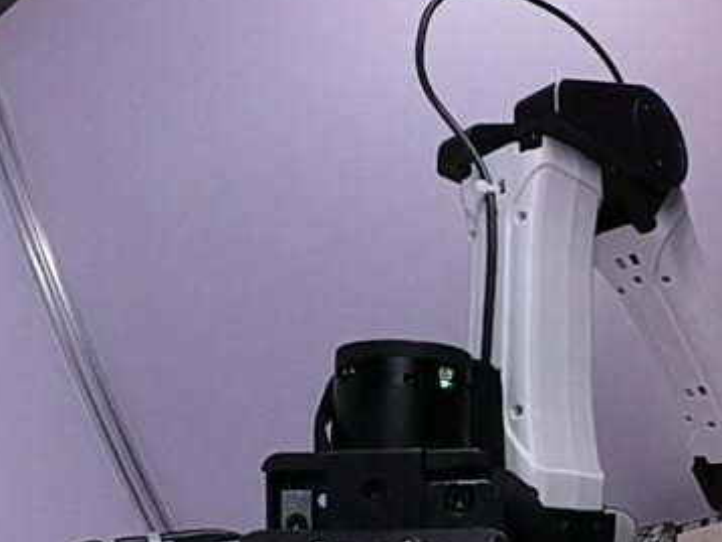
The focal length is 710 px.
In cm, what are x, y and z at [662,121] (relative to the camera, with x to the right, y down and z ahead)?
(16.7, -8.6, 36.9)

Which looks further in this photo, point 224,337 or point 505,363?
point 224,337

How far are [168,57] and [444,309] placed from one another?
0.465 metres

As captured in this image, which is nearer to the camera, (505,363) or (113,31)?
(505,363)

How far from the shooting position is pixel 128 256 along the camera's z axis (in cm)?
92.3

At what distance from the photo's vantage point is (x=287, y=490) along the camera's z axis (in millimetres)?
188

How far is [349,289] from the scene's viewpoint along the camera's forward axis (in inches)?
31.97

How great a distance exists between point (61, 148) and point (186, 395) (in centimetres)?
39.2

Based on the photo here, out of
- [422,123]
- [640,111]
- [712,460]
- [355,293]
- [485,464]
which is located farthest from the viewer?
[355,293]

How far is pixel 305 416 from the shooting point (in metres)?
0.859

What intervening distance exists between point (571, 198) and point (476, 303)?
0.070 m

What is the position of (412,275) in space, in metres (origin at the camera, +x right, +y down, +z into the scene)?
(0.056, 0.004, 0.783)

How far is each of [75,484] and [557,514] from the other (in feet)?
2.557

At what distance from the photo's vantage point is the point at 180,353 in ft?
2.995

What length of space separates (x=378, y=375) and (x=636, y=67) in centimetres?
54.3

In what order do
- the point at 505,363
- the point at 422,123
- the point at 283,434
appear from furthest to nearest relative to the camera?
the point at 283,434 > the point at 422,123 > the point at 505,363

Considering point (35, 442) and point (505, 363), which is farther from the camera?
point (35, 442)

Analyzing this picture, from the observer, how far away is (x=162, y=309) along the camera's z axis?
35.98 inches

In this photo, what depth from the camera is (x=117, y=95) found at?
0.892 metres

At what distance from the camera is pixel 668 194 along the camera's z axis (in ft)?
1.239

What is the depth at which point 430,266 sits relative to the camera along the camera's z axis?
773 millimetres

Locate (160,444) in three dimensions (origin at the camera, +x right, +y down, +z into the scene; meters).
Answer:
(-0.282, 0.239, 0.952)

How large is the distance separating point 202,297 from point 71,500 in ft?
1.064
